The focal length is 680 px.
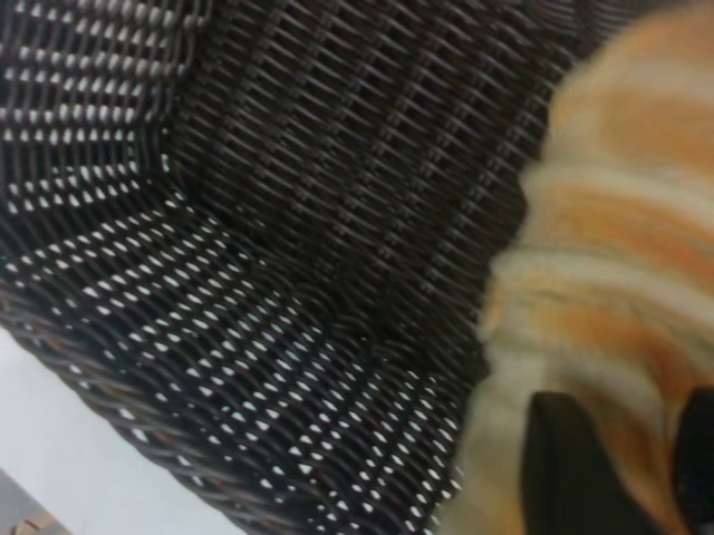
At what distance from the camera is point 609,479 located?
0.094 metres

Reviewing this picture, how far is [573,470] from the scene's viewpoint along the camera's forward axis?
9.6 cm
